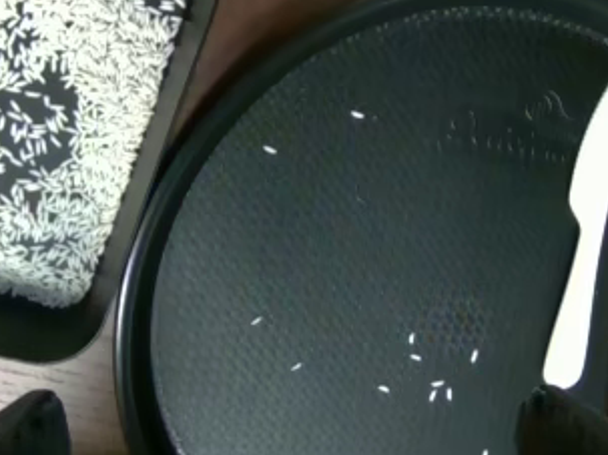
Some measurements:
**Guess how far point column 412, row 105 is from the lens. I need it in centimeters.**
about 31.4cm

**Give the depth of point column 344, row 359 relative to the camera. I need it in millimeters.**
about 344mm

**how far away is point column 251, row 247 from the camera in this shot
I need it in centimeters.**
about 31.6cm

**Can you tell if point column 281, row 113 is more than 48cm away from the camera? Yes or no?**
no

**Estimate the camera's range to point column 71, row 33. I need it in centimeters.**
about 27.2cm

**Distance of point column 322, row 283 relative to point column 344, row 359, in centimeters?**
about 4.5cm

